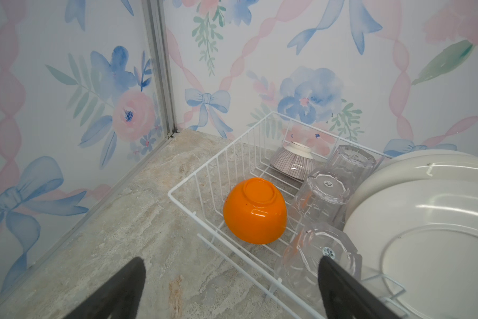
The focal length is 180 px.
Prompt: Compared to the pale ribbed bowl @ (292, 161), which way vertically is the upturned orange bowl @ (254, 211) in the image, down or up?
Response: down

Prompt: Hey, can you tell whether the pale ribbed bowl @ (292, 161) is left or right of the gripper in this picture?
Response: right

Prompt: Looking across the image horizontally, which side of the upturned orange bowl @ (254, 211) are the gripper fingers on?
Response: left

